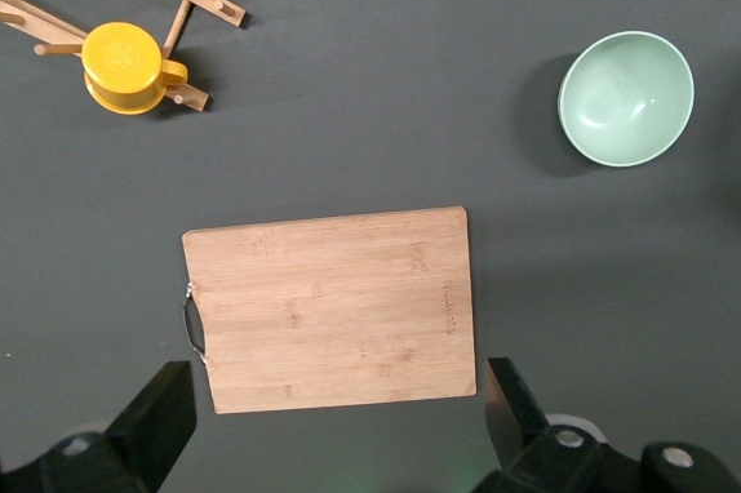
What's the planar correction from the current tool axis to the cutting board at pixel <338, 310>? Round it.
3 centimeters to the left, then 10 centimeters down.
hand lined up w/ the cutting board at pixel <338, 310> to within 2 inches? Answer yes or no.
No.
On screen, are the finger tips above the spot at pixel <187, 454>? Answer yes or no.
Yes.
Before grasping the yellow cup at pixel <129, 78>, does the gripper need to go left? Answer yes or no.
Yes.
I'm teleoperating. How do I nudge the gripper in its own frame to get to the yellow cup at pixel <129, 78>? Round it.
21 centimeters to the left, then 15 centimeters up, then 31 centimeters forward.
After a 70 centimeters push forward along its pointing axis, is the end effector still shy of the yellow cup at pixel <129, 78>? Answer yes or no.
No.
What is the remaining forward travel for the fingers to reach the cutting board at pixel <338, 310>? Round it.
About 43 centimeters.
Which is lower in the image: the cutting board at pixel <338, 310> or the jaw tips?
The jaw tips.
